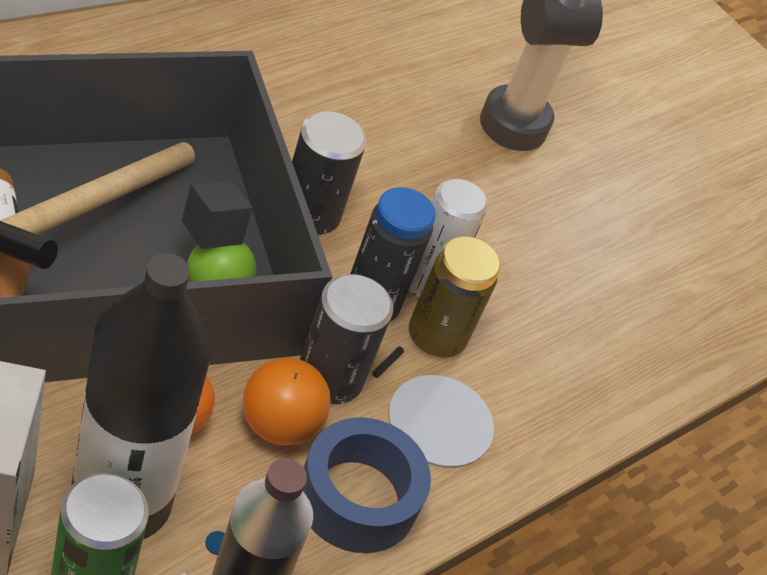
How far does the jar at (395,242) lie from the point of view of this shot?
Around 1.32 metres.
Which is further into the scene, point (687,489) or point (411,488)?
Point (687,489) is the farther one.
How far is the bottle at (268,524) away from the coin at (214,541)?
Somewhere around 0.15 metres.
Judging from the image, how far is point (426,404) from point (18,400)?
Straight line: 0.43 metres.
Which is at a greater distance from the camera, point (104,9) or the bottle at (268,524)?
Point (104,9) is deeper.
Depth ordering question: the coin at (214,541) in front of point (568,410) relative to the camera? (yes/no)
Yes
